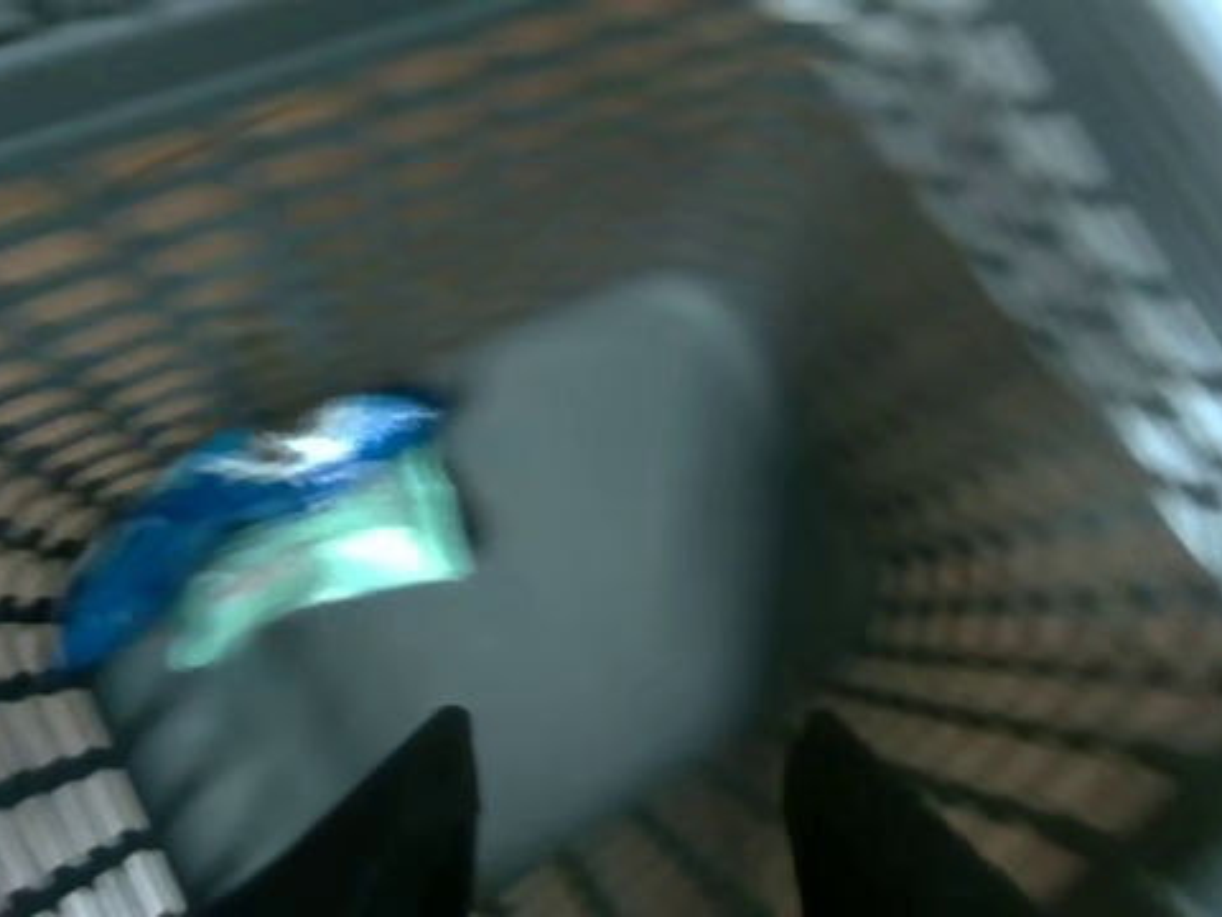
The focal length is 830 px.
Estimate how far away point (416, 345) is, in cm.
37.9
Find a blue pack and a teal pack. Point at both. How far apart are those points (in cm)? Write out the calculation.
Blue pack: pixel (250, 480), depth ≈ 34.0 cm
Teal pack: pixel (380, 543), depth ≈ 36.1 cm
Offset across the image ≈ 5.5 cm
Depth offset = 36.1 - 34.0 = 2.1 cm
Total distance = sqrt(offset across the image^2 + depth offset^2) = sqrt(5.5^2 + 2.1^2) = 5.9 cm
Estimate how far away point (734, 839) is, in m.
0.30
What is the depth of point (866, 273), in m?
0.36
